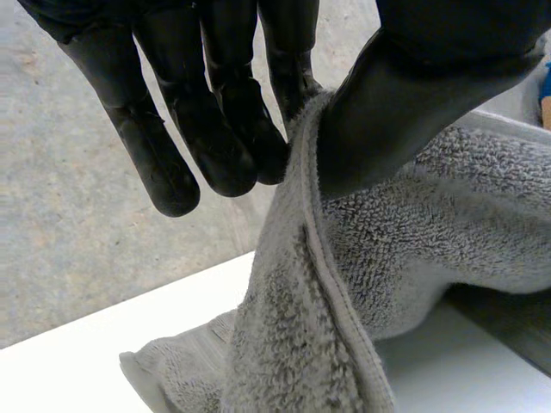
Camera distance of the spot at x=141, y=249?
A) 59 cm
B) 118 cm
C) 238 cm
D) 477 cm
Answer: A) 59 cm
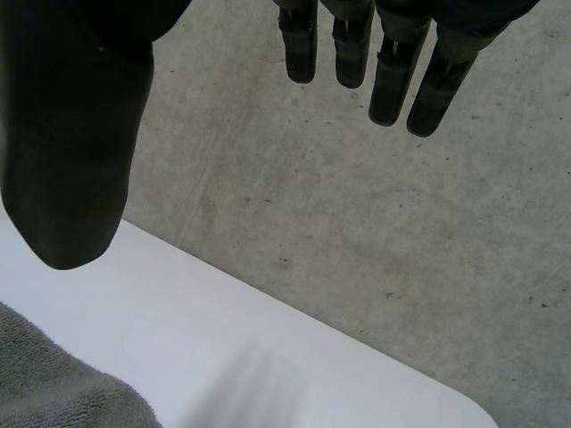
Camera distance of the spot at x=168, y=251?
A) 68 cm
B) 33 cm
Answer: A) 68 cm
